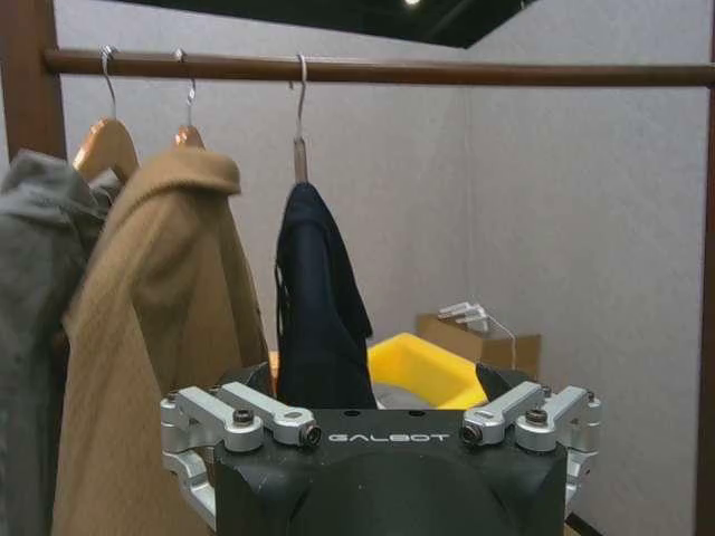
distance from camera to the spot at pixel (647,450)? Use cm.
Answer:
124.7
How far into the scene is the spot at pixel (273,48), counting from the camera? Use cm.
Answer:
194.0
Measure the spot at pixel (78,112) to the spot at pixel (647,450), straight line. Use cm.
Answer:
212.6
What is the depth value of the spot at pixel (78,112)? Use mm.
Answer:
1534
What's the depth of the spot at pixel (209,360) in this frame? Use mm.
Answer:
365
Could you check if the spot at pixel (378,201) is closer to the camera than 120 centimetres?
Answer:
No.
